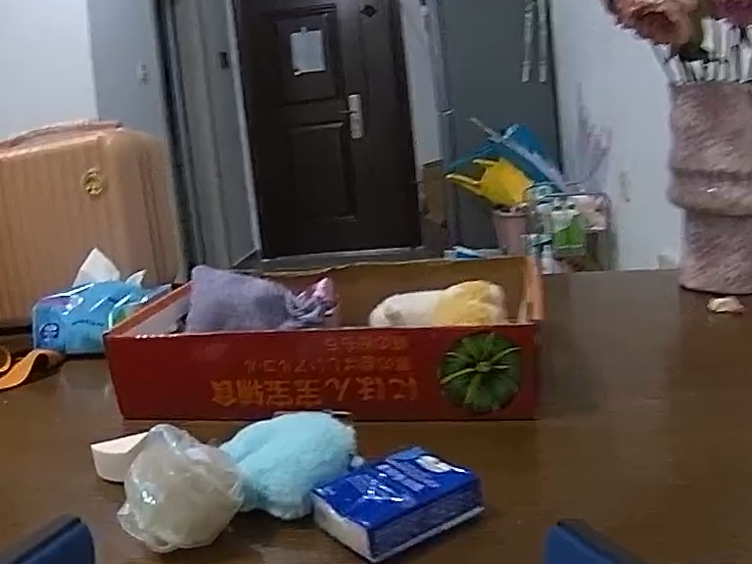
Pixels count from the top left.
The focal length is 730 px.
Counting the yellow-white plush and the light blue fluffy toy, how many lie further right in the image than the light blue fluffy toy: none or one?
one
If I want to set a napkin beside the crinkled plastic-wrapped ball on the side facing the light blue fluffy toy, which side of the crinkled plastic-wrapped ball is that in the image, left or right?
right
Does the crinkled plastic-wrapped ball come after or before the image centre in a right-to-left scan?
after
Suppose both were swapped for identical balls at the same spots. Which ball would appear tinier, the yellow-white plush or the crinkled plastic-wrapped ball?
the yellow-white plush
